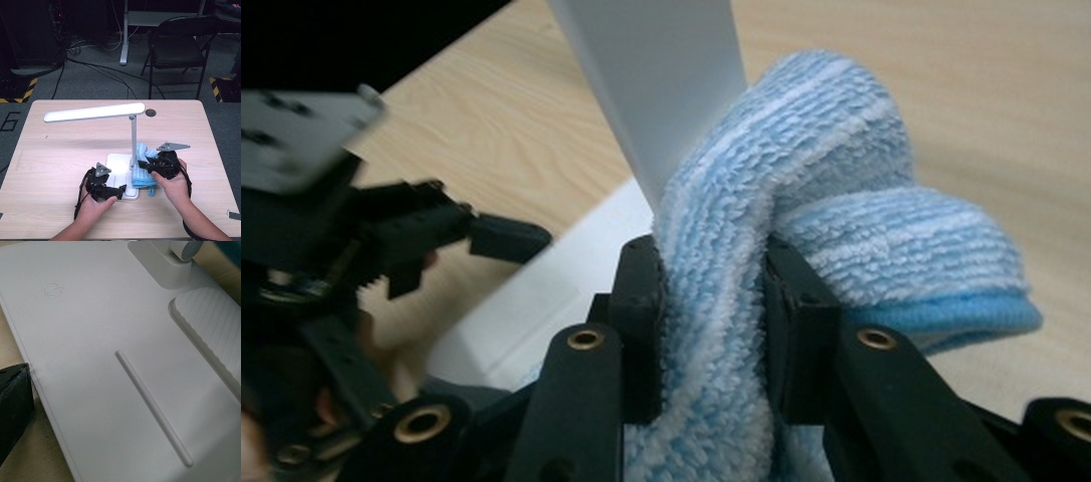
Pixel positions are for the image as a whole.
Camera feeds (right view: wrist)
Q1. Looking at this photo, is the blue terry cloth at pixel x=853, y=181 or the point at x=290, y=267 farther from where the picture was taken?
a) the point at x=290, y=267
b) the blue terry cloth at pixel x=853, y=181
A1. a

Q2. For the point at x=789, y=398 and the point at x=1007, y=378, whose distance to the camera is larger?
a) the point at x=789, y=398
b) the point at x=1007, y=378
A2. b

Q3. distance from camera to the point at x=905, y=370?
a) 18 millimeters
b) 10 millimeters
c) 33 millimeters
d) 61 millimeters
A3. d

Q4. What is the distance between the camera and the point at x=573, y=298?
a) 206 millimeters
b) 397 millimeters
A4. a

